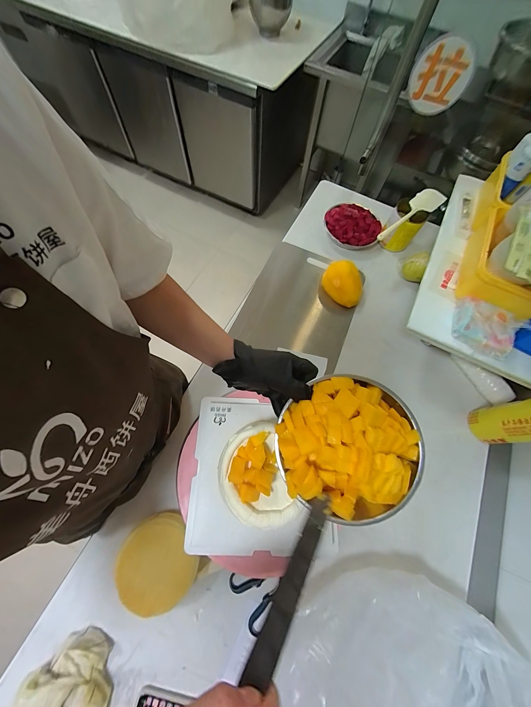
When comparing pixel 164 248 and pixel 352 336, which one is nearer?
pixel 164 248

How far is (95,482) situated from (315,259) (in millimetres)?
759

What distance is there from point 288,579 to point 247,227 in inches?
84.93

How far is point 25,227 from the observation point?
0.571 feet

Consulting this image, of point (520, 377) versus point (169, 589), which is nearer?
point (169, 589)

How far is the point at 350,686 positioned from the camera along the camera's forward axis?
387mm

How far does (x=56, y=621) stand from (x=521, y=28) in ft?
8.148

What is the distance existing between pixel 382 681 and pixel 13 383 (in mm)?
694

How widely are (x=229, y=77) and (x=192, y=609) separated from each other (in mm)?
2038

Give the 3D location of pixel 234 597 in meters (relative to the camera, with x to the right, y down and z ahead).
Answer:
(-0.060, 0.465, 0.478)

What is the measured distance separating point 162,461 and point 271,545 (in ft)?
1.005

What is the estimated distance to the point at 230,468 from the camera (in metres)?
0.365

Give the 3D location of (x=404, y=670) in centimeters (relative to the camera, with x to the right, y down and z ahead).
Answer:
(24.8, 56.4, 44.7)

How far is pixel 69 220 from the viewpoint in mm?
196

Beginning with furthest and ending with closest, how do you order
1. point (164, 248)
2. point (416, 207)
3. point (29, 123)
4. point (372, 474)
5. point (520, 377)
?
point (416, 207) > point (520, 377) > point (164, 248) > point (372, 474) > point (29, 123)

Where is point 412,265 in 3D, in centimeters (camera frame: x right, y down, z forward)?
(42.4, -25.5, 72.4)

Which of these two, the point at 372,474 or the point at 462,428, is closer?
the point at 372,474

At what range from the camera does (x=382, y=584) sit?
1.469 ft

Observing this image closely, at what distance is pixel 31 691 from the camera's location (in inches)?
15.30

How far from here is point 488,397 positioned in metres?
0.630

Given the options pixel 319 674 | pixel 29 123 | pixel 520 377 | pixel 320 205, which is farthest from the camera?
pixel 320 205

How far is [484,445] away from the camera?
0.606 meters

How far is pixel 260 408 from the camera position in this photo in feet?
1.494
